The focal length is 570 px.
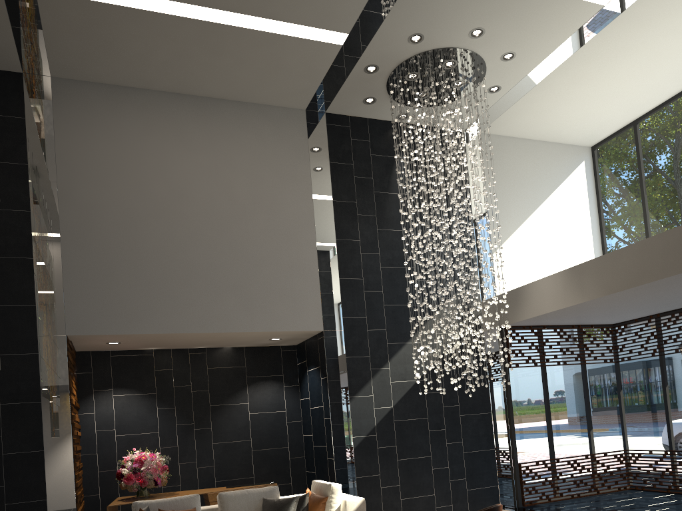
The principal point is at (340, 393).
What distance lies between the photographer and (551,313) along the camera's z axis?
26.3ft

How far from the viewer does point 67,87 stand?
694 centimetres

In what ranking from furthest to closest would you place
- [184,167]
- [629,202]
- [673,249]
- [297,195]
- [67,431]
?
[629,202] → [297,195] → [184,167] → [67,431] → [673,249]

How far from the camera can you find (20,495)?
643 cm

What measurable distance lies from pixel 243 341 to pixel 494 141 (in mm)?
5183

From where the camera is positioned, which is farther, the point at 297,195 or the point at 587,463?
the point at 587,463

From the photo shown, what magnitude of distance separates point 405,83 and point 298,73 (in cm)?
137

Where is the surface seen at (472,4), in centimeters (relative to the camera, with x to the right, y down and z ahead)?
(143, -424, 625)

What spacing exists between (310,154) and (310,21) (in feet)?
6.19

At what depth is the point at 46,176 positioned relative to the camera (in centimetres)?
678

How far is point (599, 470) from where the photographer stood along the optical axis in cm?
936

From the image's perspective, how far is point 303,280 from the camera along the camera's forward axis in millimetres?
7856

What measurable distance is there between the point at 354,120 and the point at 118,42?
3.31 metres

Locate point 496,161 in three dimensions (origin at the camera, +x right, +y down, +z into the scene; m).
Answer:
(2.50, -3.73, 9.22)

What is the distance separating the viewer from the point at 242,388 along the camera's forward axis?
8.74 meters

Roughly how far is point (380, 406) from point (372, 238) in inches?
95.9

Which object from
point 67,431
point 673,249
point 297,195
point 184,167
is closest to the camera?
point 673,249

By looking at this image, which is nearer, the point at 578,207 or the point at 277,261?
the point at 277,261

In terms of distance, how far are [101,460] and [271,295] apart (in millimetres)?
3274

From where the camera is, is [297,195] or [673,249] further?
[297,195]

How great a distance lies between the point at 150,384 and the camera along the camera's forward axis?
8.26 metres

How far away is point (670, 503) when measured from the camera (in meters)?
8.11

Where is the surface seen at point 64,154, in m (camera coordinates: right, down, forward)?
(-3.31, -2.86, 6.87)
